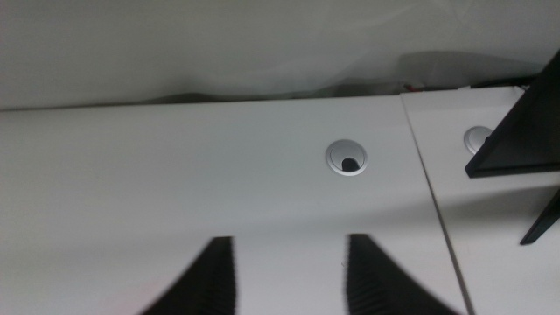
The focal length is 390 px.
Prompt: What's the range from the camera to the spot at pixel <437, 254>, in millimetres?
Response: 478

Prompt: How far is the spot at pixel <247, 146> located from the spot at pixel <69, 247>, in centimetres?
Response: 24.3

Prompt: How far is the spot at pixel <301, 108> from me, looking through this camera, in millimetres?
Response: 572

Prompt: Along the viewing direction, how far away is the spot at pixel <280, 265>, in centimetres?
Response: 45.6

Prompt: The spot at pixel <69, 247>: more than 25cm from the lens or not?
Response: Yes

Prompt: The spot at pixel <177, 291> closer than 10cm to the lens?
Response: Yes

